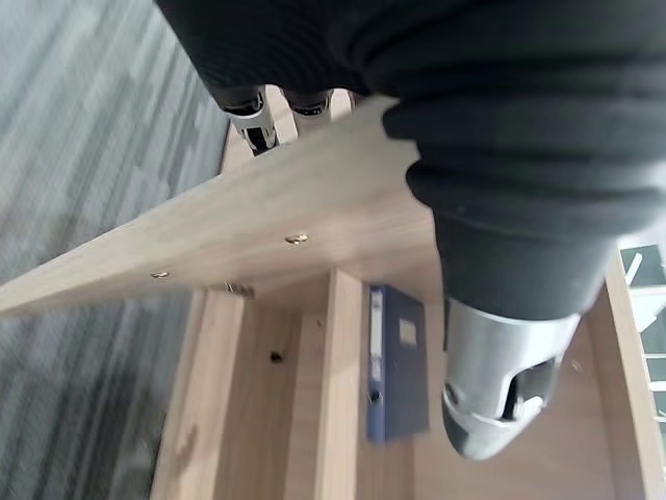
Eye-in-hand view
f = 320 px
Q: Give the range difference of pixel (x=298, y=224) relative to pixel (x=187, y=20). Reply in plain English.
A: Depth-wise, pixel (x=298, y=224) exceeds pixel (x=187, y=20) by 4.7cm.
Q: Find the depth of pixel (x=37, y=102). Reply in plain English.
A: In camera coordinates, pixel (x=37, y=102) has a depth of 64.4cm.
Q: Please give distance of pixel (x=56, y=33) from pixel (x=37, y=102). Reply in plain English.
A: Measured in 3D, the distance from pixel (x=56, y=33) to pixel (x=37, y=102) is 17.5cm.
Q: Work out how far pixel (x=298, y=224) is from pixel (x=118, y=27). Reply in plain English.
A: The Euclidean distance from pixel (x=298, y=224) to pixel (x=118, y=27) measures 102.5cm.
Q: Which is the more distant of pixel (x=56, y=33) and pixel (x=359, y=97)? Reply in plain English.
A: In terms of distance to the camera, between pixel (x=56, y=33) and pixel (x=359, y=97) the larger belongs to pixel (x=56, y=33).
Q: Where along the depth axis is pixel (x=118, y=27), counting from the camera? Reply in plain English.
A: The camera depth at pixel (x=118, y=27) is 79.2cm.
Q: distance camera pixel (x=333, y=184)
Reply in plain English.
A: The camera depth at pixel (x=333, y=184) is 10.4cm.
